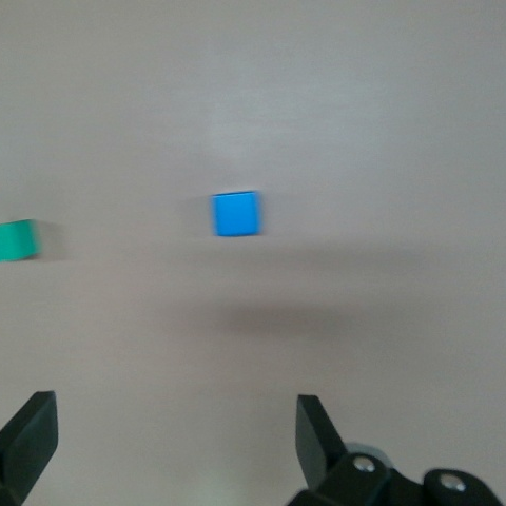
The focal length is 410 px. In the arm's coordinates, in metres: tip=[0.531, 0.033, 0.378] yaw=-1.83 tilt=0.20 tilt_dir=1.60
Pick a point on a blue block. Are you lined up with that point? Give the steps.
Blue block: pixel (236, 211)
Where the gripper would land: (252, 250)
Offset right in the image ≈ -0.017 m
Offset up in the image ≈ 0.055 m
Image right, in the arm's axes = (cos(yaw), sin(yaw)) = (cos(-1.83), sin(-1.83)) = (-0.256, -0.967)
Image up, in the arm's axes = (-sin(yaw), cos(yaw)) = (0.967, -0.256)
Move = offset right × image right + offset up × image up = -0.017 × (-0.256, -0.967) + 0.055 × (0.967, -0.256) = (0.058, 0.002) m
New position = tip + move = (0.531, 0.033) + (0.058, 0.002) = (0.589, 0.035) m
Distance to move = √(0.058² + 0.002²) = 0.058 m
Lined up (within 0.02 m)? 0.058 ≥ 0.02, so no
